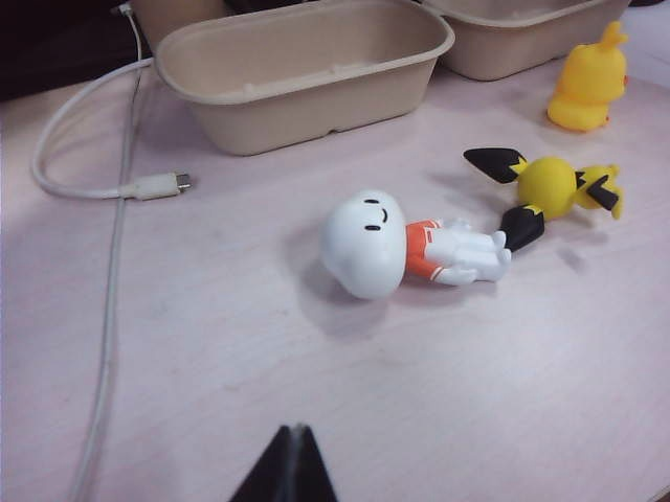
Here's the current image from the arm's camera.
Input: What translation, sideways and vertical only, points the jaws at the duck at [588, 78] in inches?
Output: 6.1 in right, then 1.2 in up.
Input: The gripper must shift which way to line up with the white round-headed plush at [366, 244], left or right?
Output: Right.
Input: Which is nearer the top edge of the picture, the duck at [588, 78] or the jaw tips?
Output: The duck at [588, 78].
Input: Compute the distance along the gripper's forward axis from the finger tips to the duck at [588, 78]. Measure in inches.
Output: 9.4 in.
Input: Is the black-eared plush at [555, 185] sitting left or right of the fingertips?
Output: Right.
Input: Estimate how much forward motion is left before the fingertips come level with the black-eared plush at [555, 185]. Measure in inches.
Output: 6.2 in.
